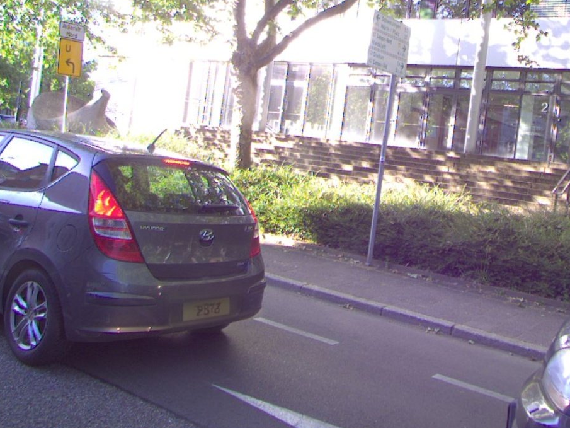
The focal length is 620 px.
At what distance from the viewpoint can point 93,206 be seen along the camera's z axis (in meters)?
4.22

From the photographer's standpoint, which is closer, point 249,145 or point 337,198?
point 337,198

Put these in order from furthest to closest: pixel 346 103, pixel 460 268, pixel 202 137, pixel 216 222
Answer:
pixel 346 103 → pixel 202 137 → pixel 460 268 → pixel 216 222

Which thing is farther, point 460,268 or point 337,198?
point 337,198

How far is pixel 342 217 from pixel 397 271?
1.54 meters

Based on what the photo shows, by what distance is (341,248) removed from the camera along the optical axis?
32.6 ft

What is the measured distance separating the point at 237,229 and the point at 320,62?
22.2 meters

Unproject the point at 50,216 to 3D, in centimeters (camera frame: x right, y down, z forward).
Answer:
(-151, 1, 432)

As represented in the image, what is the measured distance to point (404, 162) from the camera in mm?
17828

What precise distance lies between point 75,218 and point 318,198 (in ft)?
22.0

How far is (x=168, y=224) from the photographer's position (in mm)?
4328

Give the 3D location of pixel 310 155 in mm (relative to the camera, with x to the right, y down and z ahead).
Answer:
(854, -1816, 20033)

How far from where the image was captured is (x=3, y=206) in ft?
15.3

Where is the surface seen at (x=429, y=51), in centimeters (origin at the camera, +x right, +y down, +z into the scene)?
(545, -591, 2271)

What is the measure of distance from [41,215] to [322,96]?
32.7m

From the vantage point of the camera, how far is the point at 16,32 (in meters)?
23.9

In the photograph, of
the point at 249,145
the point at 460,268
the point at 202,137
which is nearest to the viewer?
the point at 460,268

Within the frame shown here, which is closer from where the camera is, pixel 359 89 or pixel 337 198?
pixel 337 198

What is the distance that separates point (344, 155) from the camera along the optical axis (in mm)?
19193

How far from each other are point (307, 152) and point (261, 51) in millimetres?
7385

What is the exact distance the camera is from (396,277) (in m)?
8.66

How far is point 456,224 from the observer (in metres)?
9.49

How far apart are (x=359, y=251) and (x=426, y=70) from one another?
1517cm
